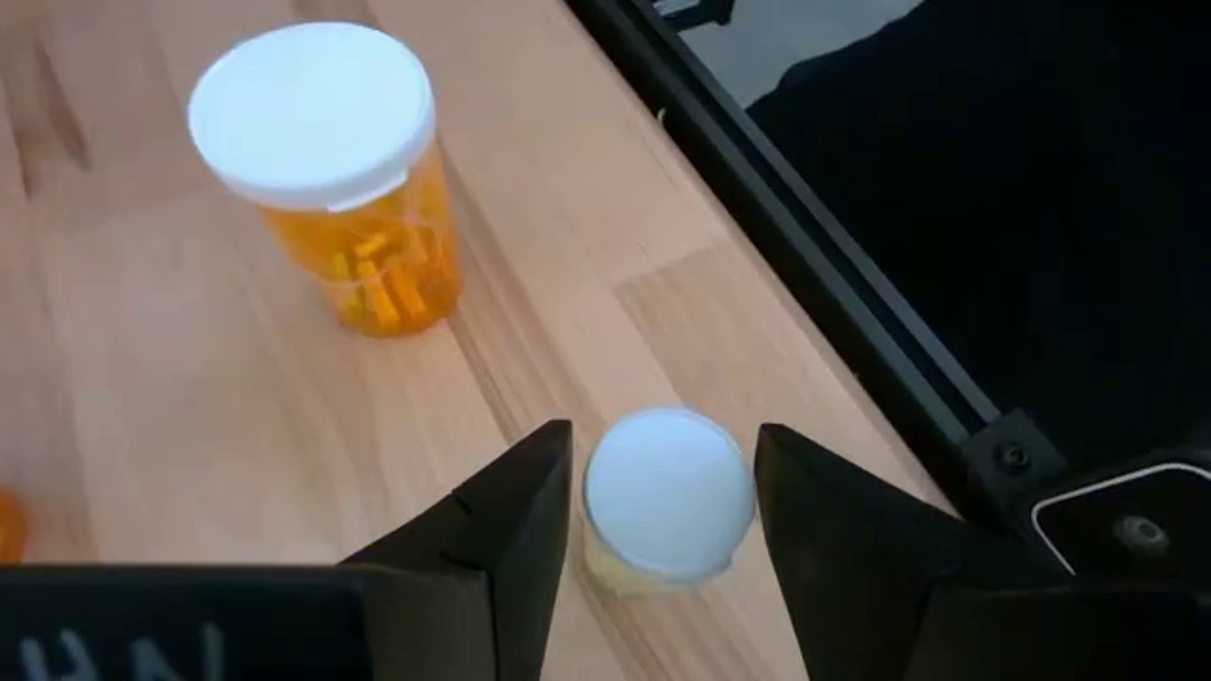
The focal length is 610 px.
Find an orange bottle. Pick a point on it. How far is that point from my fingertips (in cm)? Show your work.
Where the fingertips would meet: at (667, 455), depth: about 11.0 cm
Orange bottle: at (324, 180), depth: about 11.5 cm
Forward = object depth - fingertip depth = 11.5 - 11.0 = 0.5 cm
Right of the fingertips: about -6.4 cm
Down from the fingertips: about -5.1 cm
Total distance = sqrt(forward^2 + right^2 + down^2) = sqrt(0.5^2 + (-6.4)^2 + (-5.1)^2) = 8.2 cm
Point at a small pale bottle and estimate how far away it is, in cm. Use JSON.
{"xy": [661, 496], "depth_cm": 9.4}
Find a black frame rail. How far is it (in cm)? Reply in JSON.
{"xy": [831, 284], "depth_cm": 18.5}
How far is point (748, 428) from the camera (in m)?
0.165
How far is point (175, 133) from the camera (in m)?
0.200
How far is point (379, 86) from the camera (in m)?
0.123
